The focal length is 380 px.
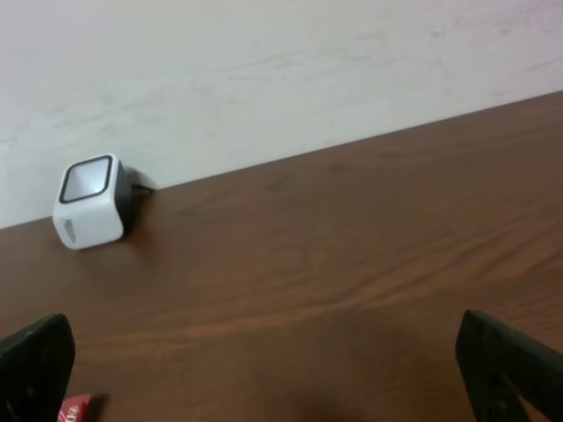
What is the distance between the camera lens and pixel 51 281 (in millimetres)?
454

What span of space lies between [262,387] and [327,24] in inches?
17.81

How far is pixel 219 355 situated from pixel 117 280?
0.186m

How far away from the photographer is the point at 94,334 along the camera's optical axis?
0.358m

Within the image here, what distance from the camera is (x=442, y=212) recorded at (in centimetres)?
40.1

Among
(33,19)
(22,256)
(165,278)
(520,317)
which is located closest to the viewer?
(520,317)

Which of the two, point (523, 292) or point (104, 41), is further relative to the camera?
point (104, 41)

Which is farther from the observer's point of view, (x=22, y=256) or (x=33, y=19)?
(x=22, y=256)

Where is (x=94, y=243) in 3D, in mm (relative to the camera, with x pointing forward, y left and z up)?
(492, 249, -43)

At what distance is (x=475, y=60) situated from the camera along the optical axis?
1.812 ft

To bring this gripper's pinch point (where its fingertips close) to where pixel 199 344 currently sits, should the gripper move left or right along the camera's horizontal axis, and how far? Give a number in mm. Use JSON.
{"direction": "left", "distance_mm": 64}

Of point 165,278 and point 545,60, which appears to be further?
point 545,60

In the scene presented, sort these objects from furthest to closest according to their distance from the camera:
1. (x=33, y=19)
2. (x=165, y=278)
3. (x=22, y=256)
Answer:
(x=22, y=256)
(x=33, y=19)
(x=165, y=278)

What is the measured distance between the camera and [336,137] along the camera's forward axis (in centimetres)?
59.3

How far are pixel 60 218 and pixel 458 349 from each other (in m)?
0.493

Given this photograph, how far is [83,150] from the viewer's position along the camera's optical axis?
56.7 cm

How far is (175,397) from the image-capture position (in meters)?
0.281

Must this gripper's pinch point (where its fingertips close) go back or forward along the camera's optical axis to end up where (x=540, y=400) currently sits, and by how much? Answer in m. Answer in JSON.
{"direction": "back", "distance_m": 0.022}

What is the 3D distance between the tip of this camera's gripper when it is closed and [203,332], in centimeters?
25.4

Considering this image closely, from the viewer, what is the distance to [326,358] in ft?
0.930

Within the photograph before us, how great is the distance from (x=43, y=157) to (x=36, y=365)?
0.597 m

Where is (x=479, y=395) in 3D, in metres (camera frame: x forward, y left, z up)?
(0.091, -0.046, -0.043)

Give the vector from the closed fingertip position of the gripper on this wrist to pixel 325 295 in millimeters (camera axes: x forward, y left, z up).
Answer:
(242, -44, -40)

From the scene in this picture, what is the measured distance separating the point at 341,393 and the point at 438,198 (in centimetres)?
25.1

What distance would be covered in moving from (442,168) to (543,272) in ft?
0.641

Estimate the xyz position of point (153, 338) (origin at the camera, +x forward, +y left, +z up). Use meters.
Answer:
(0.339, 0.117, -0.115)

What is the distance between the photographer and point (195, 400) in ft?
0.907
